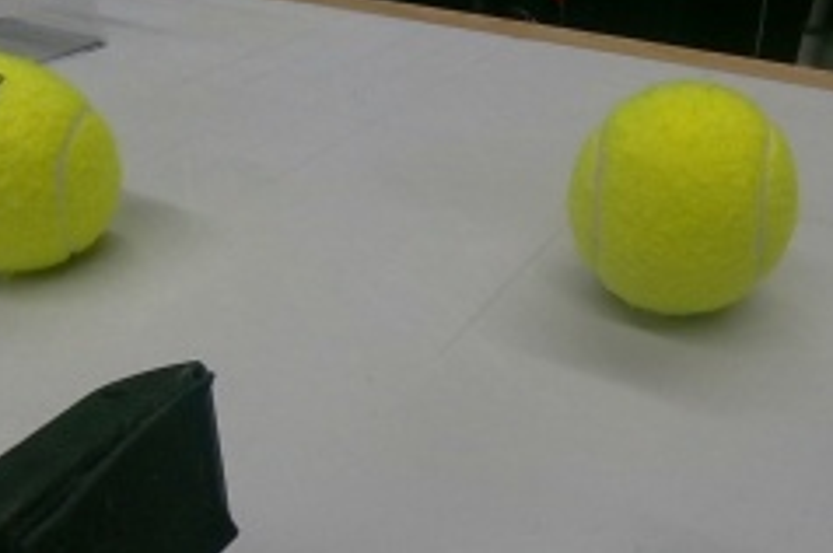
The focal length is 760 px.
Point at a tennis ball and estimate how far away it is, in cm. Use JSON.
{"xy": [684, 197], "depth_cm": 19.2}
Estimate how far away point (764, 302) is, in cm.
24.3
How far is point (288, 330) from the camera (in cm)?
22.6
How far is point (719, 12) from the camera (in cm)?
145.7
